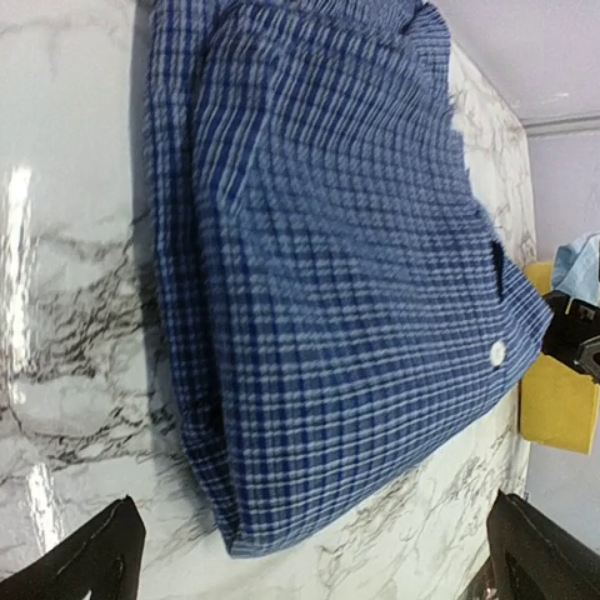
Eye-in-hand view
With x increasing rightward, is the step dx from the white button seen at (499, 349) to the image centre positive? No
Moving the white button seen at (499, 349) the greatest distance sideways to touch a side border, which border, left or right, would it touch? Left
